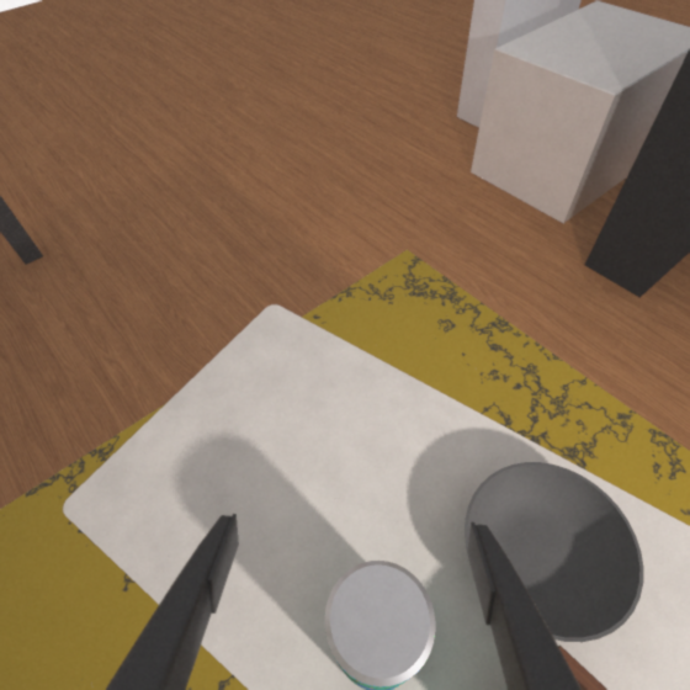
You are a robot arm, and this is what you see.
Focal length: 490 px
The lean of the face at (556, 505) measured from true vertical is 56°.
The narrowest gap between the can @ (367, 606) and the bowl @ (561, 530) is 2 in.
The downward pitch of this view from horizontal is 53°.
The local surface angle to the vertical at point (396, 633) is 90°.
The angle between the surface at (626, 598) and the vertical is 25°.
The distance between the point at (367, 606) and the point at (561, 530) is 9 in.
